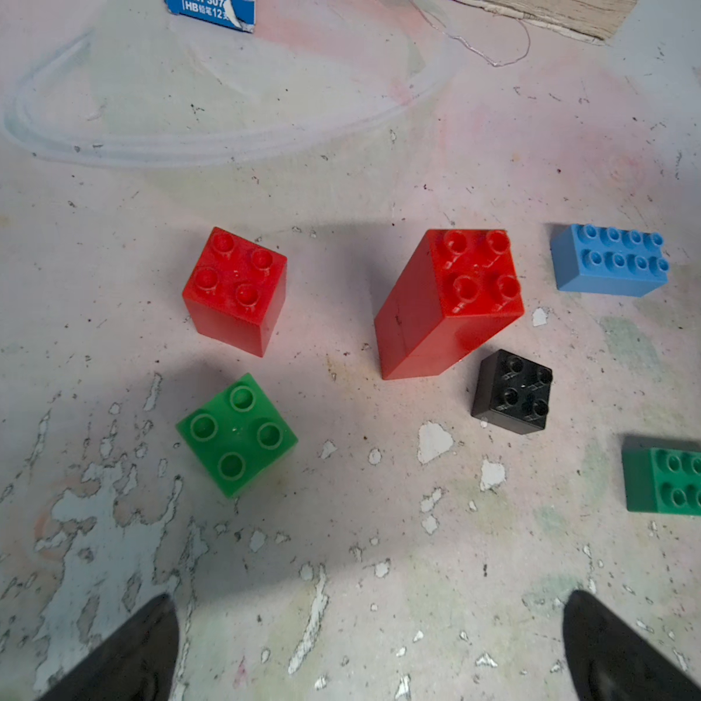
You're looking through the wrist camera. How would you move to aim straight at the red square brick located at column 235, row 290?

left: 54 millimetres / up: 45 millimetres

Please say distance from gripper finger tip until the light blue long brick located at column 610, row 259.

221 millimetres

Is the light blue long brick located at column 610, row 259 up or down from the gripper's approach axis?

up

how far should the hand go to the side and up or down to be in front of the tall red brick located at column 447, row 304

right: 26 millimetres / up: 48 millimetres

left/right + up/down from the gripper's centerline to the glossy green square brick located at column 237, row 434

left: 49 millimetres / up: 5 millimetres

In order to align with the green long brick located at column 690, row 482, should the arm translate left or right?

right

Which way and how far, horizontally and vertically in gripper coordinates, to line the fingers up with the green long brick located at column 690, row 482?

right: 171 millimetres / down: 54 millimetres

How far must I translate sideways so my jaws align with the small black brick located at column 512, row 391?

right: 69 millimetres

